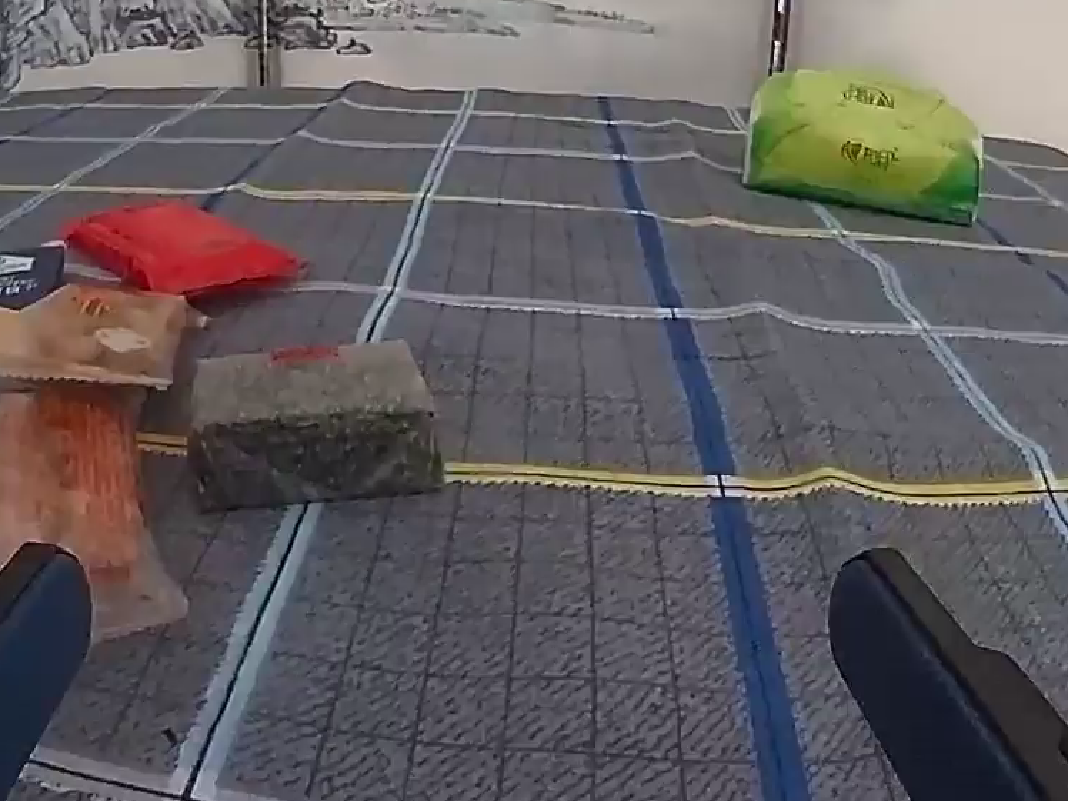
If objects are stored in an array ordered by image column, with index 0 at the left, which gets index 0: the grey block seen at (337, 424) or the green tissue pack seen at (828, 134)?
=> the grey block
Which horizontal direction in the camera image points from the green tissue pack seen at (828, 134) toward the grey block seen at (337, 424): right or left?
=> left
